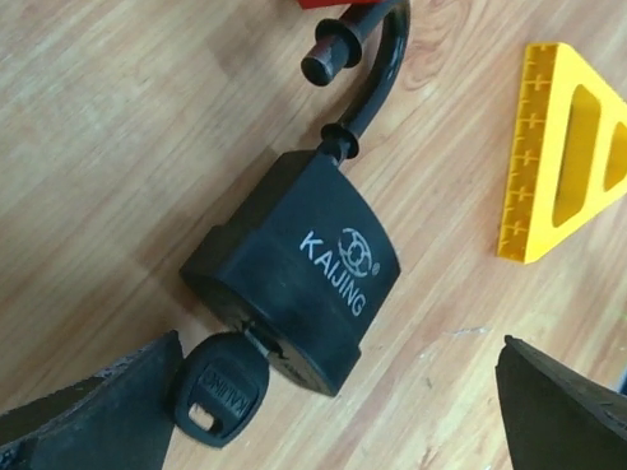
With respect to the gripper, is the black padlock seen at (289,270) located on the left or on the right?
left
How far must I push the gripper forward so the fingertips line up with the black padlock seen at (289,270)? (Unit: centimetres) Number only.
1.1
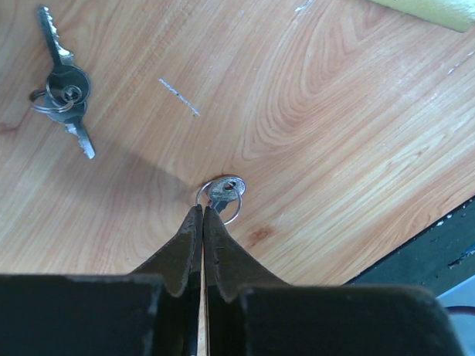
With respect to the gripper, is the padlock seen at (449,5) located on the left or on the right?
right
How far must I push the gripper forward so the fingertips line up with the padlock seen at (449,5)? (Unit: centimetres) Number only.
3.7
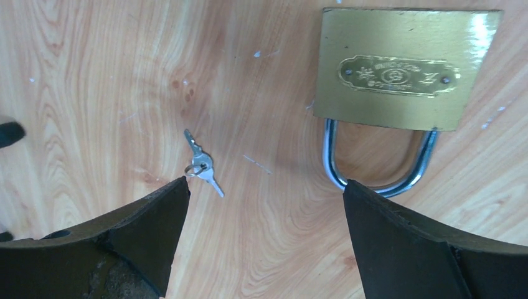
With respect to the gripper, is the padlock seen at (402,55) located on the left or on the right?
right
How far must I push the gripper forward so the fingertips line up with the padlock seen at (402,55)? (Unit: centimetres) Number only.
2.2
